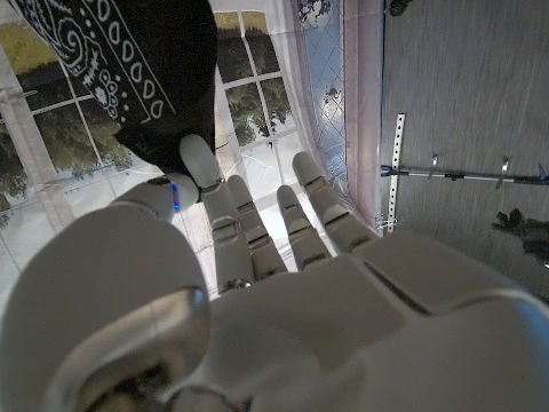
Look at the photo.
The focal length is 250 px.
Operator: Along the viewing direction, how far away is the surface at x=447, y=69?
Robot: 1.45 meters.
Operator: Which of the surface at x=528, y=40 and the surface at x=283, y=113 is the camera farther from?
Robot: The surface at x=528, y=40.
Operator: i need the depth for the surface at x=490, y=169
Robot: 1.46 meters.
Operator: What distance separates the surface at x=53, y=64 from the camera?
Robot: 0.38 meters.
